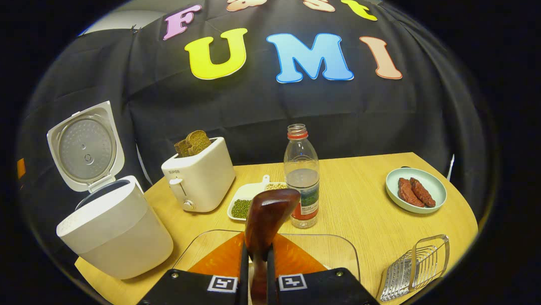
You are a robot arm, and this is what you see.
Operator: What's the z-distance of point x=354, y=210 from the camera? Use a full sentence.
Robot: Point x=354, y=210 lies at roughly 0.313 meters from the camera.
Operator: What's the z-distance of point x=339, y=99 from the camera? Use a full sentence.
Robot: Point x=339, y=99 lies at roughly 0.651 meters from the camera.
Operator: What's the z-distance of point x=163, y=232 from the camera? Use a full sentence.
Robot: Point x=163, y=232 lies at roughly 0.208 meters from the camera.
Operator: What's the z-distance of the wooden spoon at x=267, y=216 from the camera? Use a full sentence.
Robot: The wooden spoon at x=267, y=216 lies at roughly 0.087 meters from the camera.
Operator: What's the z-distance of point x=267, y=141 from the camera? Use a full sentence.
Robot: Point x=267, y=141 lies at roughly 0.755 meters from the camera.
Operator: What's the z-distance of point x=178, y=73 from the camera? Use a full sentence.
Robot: Point x=178, y=73 lies at roughly 0.648 meters from the camera.
